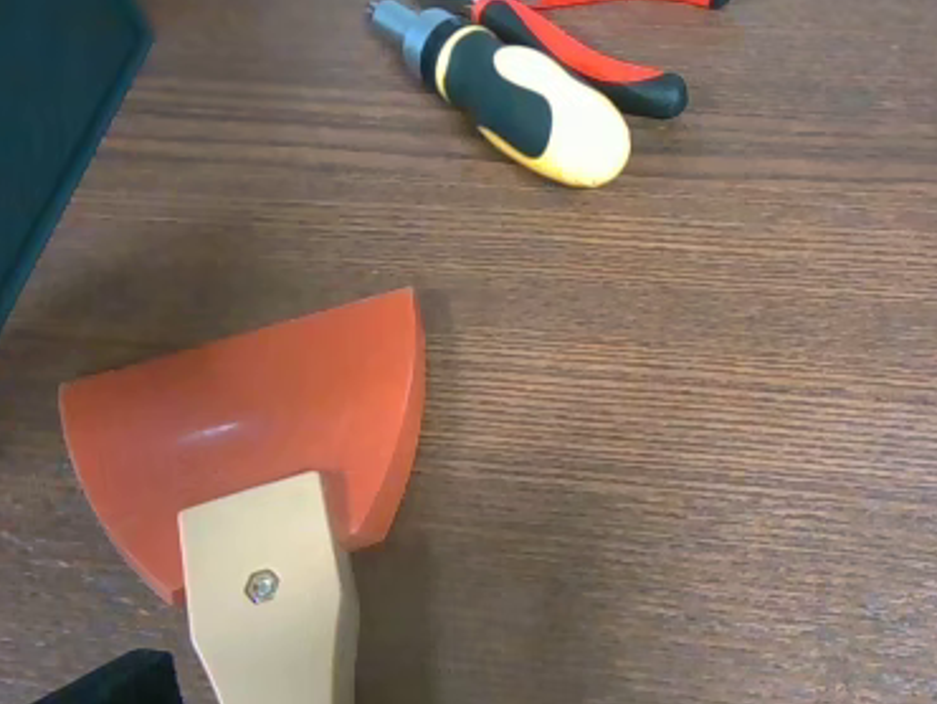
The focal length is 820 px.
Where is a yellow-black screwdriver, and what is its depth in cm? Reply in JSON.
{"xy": [540, 112], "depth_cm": 22.9}
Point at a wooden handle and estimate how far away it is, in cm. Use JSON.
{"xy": [274, 641], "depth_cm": 17.4}
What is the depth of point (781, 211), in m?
0.245
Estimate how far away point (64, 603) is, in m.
0.198
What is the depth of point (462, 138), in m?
0.264
